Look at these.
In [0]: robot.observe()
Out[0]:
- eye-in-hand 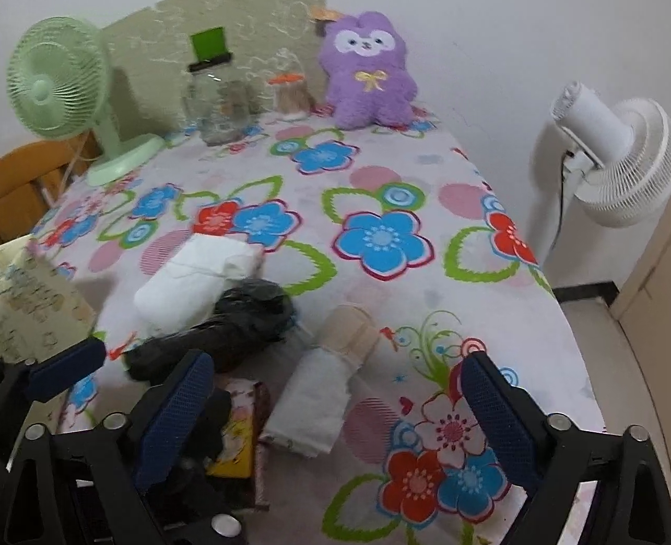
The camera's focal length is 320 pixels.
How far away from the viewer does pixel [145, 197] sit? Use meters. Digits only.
0.367
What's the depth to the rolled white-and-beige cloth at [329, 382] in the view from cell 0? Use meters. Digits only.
0.158
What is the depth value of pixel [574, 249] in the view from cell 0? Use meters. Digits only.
0.809
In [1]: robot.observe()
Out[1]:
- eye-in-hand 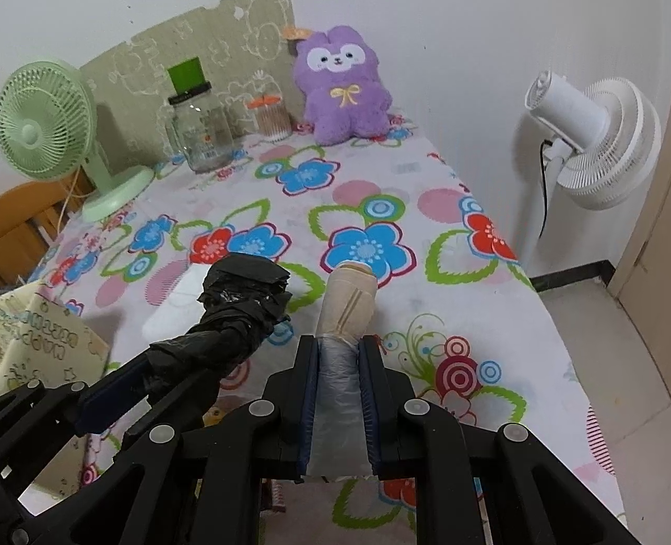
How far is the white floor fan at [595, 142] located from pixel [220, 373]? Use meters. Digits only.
0.650
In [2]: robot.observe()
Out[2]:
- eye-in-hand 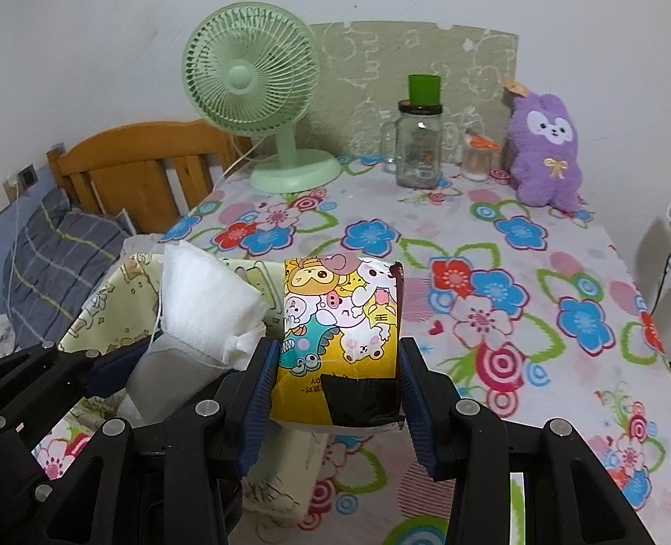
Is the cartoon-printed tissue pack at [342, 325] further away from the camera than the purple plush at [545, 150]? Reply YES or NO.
NO
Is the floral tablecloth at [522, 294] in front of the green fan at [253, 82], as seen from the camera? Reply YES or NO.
YES
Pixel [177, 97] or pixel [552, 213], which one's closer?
pixel [552, 213]
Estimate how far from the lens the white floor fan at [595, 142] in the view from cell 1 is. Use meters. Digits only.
0.404
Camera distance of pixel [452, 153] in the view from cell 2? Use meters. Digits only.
0.586
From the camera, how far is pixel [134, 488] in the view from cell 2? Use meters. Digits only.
0.053
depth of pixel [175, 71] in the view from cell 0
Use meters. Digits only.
0.474
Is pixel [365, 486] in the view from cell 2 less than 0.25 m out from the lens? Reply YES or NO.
YES
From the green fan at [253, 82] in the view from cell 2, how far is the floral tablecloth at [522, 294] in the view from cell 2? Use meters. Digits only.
0.429
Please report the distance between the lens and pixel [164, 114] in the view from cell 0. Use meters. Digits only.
0.536
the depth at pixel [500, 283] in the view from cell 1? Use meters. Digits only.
0.229
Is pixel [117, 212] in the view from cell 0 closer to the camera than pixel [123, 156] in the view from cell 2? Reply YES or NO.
YES
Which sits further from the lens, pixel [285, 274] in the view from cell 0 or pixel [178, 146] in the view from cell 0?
pixel [178, 146] in the view from cell 0
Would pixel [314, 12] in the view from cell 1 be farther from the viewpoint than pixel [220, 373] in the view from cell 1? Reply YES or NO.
YES
